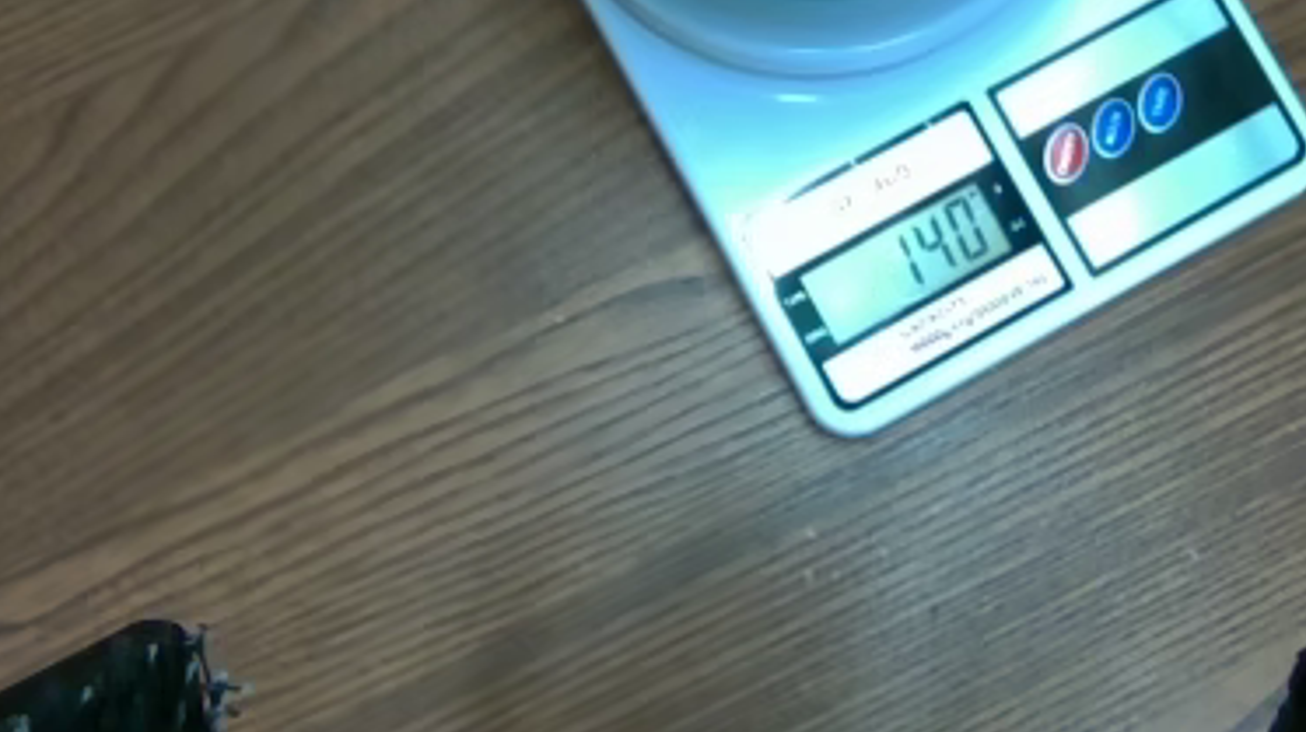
the display tip-to-tip length	51 millimetres
the display width estimate	21 millimetres
the display seen at <936, 246> distance from the white scale seen at <975, 141>	29 millimetres
